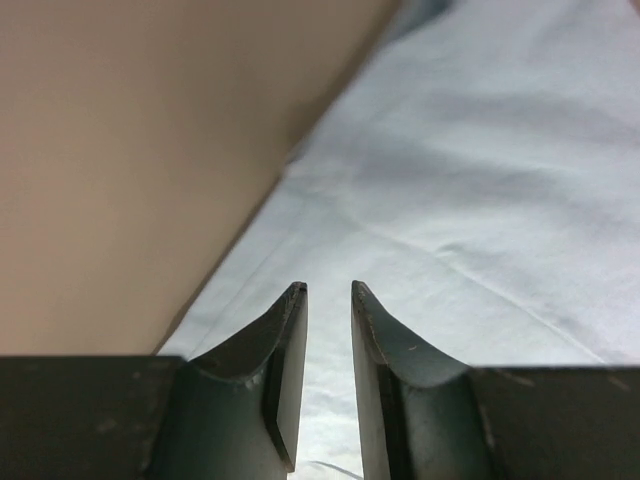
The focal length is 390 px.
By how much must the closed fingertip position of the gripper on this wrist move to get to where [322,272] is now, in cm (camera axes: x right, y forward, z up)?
(-0.2, 5.6, 0.2)

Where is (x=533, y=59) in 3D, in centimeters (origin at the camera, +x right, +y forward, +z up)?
(8.3, 15.4, 7.2)

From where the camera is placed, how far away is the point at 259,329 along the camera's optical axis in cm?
9.6

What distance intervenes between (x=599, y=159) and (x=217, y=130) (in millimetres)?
176

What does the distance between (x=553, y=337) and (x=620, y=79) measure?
162mm

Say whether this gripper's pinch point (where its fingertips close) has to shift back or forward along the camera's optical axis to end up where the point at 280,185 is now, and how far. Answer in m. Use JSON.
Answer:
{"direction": "forward", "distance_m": 0.026}

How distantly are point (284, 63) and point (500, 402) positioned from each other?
0.146 metres

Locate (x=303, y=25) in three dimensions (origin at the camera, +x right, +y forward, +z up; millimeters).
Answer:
(-8, 143, 79)

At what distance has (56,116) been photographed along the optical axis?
0.495ft

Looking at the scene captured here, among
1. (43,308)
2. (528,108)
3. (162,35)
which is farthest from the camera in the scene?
(43,308)

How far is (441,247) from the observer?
0.203m

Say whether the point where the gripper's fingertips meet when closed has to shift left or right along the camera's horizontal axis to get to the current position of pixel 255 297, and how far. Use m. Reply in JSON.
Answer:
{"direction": "left", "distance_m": 0.038}

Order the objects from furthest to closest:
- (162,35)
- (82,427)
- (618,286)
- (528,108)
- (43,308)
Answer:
(618,286)
(43,308)
(528,108)
(162,35)
(82,427)

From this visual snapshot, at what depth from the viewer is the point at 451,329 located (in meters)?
0.240

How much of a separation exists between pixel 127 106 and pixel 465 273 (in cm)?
18.2

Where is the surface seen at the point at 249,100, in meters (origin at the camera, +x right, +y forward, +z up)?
(-0.030, 0.156, 0.056)

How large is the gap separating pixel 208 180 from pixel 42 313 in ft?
0.396

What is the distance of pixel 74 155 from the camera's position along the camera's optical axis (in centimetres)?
16.0

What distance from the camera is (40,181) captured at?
6.46 inches

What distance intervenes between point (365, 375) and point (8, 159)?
6.71 inches

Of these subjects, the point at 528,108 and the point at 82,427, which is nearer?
the point at 82,427

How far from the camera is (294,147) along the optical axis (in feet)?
0.552

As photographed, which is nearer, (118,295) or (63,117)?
(63,117)

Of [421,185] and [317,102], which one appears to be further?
[421,185]

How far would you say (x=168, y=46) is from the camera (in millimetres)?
142

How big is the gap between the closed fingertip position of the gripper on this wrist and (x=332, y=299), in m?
0.069

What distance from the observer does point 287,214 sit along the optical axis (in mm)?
183
